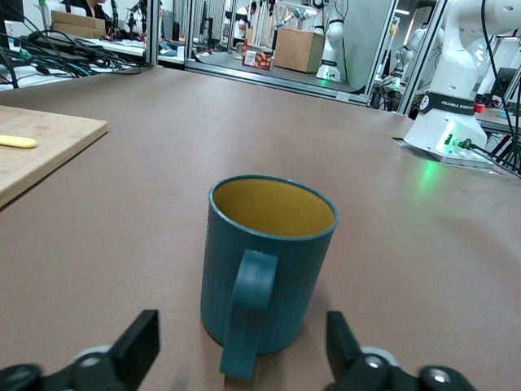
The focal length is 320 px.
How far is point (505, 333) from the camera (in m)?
0.268
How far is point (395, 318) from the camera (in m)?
0.260
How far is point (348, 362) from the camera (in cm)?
11.4
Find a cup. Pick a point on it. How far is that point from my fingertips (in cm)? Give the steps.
Where the fingertips would meet: at (243, 318), depth ≈ 16.4 cm
Cup: at (272, 226), depth ≈ 24.5 cm
Forward = object depth − fingertip depth = 24.5 − 16.4 = 8.1 cm
Right of the fingertips ≈ 1.8 cm
Down from the fingertips ≈ -4.1 cm
Distance = √(forward² + right² + down²) = √(8.1² + 1.8² + (-4.1)²) = 9.3 cm
